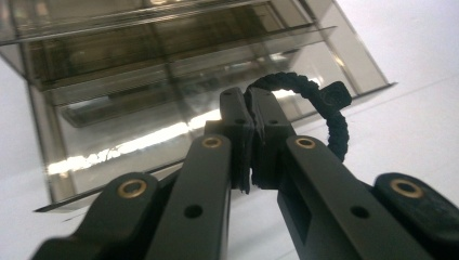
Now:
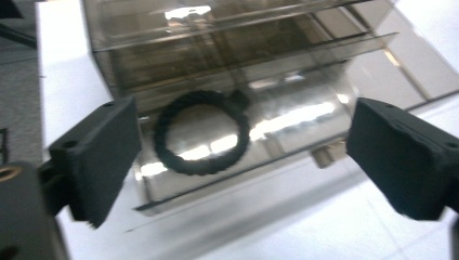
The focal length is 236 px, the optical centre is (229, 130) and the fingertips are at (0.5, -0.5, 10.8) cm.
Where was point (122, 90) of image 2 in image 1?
[43, 83]
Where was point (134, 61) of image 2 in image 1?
[59, 53]
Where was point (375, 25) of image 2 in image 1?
[320, 16]
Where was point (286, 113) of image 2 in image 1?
[217, 107]
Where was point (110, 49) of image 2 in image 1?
[19, 42]
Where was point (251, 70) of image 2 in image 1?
[187, 62]
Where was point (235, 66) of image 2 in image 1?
[172, 58]
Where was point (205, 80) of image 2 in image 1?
[135, 72]
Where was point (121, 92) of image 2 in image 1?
[42, 85]
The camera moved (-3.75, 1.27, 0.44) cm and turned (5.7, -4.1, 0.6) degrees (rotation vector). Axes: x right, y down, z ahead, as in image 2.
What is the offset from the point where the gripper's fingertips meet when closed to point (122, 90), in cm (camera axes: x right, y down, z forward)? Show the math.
Match in image 1: (43, 83)
Lens distortion: small
Corrected for the turn = (43, 83) rotated by (-5.7, 4.1, -0.6) degrees = (71, 110)
Shift in x = 71 - 122 = -51 px
Pixels from centre = 71 - 229 = -158 px
Depth = (focal length · move right - pixels from centre · move ahead) / shift = (236 · (-3.75) - (-158) · 0.44) / (-51) = (-885 - (-69.52)) / (-51) = -815.48 / (-51) = 16.0 cm
Right of the camera = (x - centre x) · depth / focal length = (122 - 229) · 16.0 / 236 = -7.3 cm
Down from the camera = (y - centre y) · depth / focal length = (90 - 130) · 16.0 / 236 = -2.7 cm
Offset = (right, down, depth) - fingertips = (-7.3, -2.7, 16.0) - (0.5, -0.5, 10.8) = (-7.8, -2.2, 5.2) cm
Would the fingertips close on that exact spot? no
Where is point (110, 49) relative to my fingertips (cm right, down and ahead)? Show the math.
Match in image 1: (19, 42)
Lens distortion: small
Corrected for the turn = (19, 42) rotated by (-5.7, 4.1, -0.6) degrees = (52, 74)
Shift in x = 52 - 110 = -58 px
Pixels from centre = 52 - 229 = -177 px
Depth = (focal length · move right - pixels from centre · move ahead) / shift = (236 · (-3.75) - (-177) · 0.44) / (-58) = (-885 - (-77.88)) / (-58) = -807.12 / (-58) = 13.9 cm
Right of the camera = (x - centre x) · depth / focal length = (110 - 229) · 13.9 / 236 = -7.0 cm
Down from the camera = (y - centre y) · depth / focal length = (49 - 130) · 13.9 / 236 = -4.8 cm
Offset = (right, down, depth) - fingertips = (-7.0, -4.8, 13.9) - (0.5, -0.5, 10.8) = (-7.5, -4.3, 3.1) cm
Would the fingertips close on that exact spot? no
